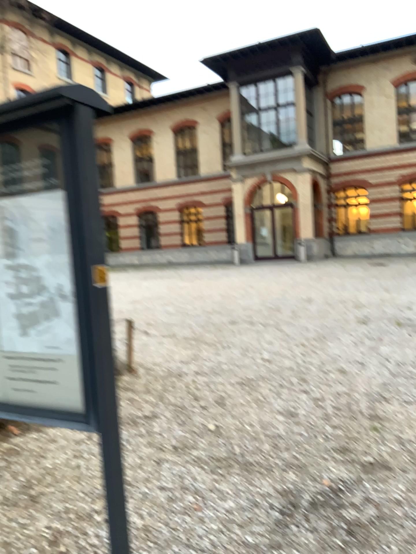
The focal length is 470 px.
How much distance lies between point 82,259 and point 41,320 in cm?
32

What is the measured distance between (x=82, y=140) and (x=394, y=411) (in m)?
3.29

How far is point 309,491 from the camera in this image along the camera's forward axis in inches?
105

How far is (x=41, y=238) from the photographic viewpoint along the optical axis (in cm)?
168

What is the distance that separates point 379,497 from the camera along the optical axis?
2578 millimetres

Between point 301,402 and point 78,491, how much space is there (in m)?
2.01

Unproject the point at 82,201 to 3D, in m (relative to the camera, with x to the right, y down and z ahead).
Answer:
(-0.42, -0.23, 1.57)

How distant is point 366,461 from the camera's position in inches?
117

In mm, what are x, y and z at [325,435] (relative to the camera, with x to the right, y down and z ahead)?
(854, 1189, 3367)

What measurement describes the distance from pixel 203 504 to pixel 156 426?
1110 millimetres

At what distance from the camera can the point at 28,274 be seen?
1733mm

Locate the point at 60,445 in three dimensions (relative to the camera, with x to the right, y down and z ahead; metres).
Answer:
(-1.06, 1.27, 3.37)

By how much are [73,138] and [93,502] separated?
80.9 inches

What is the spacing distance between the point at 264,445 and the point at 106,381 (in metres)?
1.99

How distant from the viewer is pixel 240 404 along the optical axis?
398cm

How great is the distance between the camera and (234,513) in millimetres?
2479

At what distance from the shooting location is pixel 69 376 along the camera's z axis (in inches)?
66.4

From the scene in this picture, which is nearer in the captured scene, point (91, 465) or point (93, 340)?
point (93, 340)

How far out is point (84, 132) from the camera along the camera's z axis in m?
1.59
